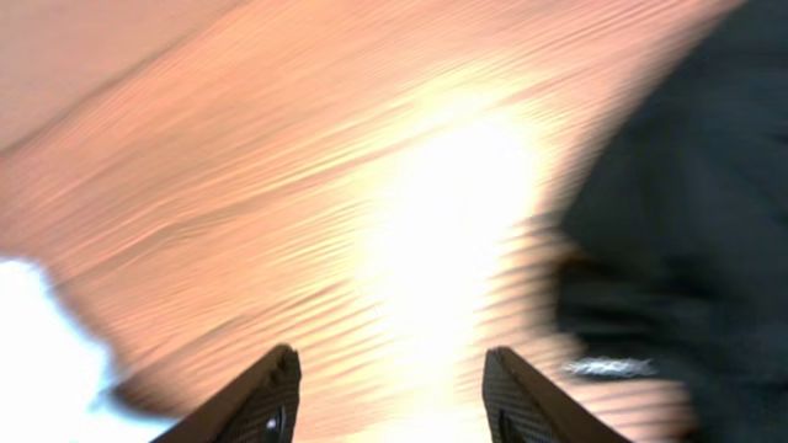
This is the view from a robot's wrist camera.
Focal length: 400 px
The approach depth from the fingertips to the dark cloth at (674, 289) is about 5in.
The lateral offset of the dark cloth from the gripper fingertips is 7in right.
